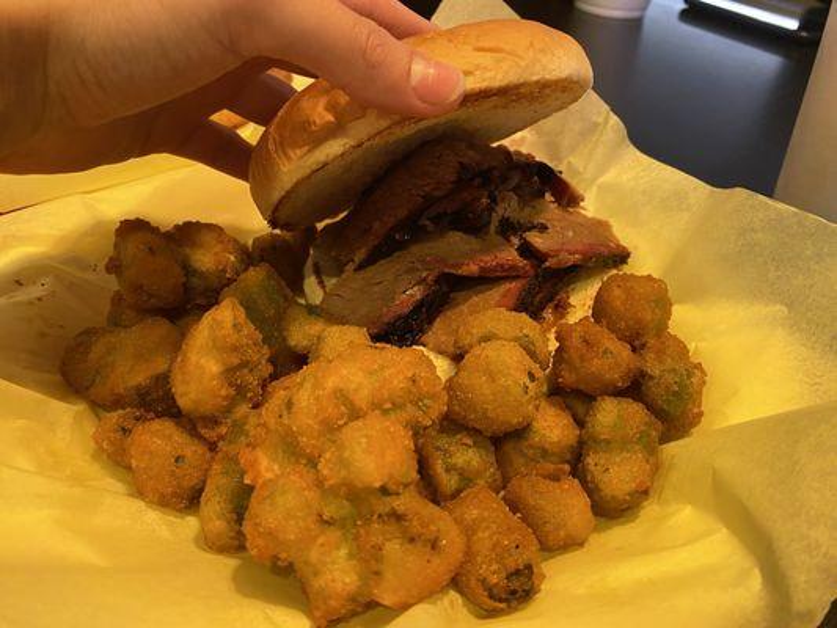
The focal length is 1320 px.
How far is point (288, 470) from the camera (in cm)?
34.5
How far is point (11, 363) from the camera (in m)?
0.422
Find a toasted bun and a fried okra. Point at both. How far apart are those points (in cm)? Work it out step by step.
Toasted bun: at (372, 140), depth ≈ 38.7 cm
Fried okra: at (361, 393), depth ≈ 34.7 cm
Gap in the image plane ≈ 7.2 cm
Depth gap = 38.7 - 34.7 = 4.0 cm
Distance = sqrt(gap in the image plane^2 + depth gap^2) = sqrt(7.2^2 + 4.0^2) = 8.2 cm
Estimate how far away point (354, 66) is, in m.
0.356
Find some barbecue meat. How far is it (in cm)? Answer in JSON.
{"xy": [416, 280], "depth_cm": 41.8}
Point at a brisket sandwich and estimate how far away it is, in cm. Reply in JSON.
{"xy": [438, 187], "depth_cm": 41.4}
